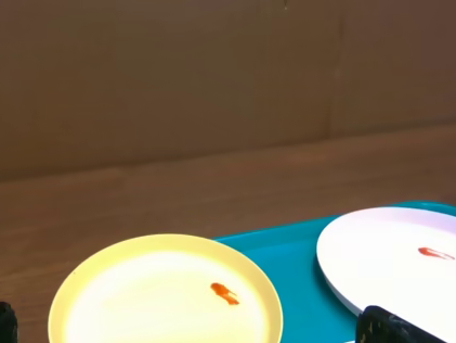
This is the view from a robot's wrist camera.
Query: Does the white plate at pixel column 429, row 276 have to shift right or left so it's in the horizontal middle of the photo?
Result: left
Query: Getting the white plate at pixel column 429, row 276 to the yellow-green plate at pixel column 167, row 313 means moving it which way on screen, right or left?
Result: left
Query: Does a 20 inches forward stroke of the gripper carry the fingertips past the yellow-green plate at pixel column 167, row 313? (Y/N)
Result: Y
